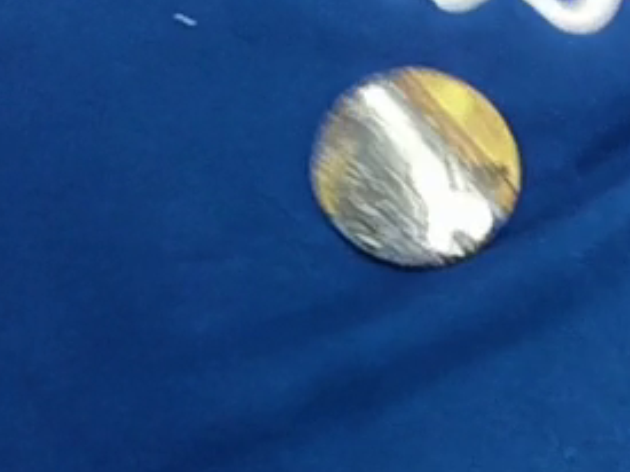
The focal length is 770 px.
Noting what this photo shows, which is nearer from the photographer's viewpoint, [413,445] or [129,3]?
[413,445]

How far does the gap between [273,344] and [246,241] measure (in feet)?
0.072

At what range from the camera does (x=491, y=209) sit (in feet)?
0.538

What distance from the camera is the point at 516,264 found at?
6.34 inches

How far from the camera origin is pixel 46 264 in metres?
0.155

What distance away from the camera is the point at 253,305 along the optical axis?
15.5cm

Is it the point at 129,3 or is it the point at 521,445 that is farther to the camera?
the point at 129,3

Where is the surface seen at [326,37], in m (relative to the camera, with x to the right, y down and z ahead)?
(0.002, -0.045, 0.173)

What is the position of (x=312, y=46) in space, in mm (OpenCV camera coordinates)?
(-1, -43, 172)

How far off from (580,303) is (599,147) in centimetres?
3.8

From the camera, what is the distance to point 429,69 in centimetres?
17.3

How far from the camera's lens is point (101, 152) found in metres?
0.162

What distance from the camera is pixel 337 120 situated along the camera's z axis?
0.167 metres

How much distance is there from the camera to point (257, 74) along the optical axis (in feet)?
0.556

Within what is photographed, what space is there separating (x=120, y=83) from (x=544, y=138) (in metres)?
0.096

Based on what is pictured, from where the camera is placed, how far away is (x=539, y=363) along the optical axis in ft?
0.512

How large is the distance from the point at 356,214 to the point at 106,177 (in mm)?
54

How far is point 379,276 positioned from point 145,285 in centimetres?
4.8

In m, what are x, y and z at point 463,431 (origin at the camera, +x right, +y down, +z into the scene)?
(0.030, 0.040, 0.152)

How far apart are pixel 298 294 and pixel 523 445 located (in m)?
0.056
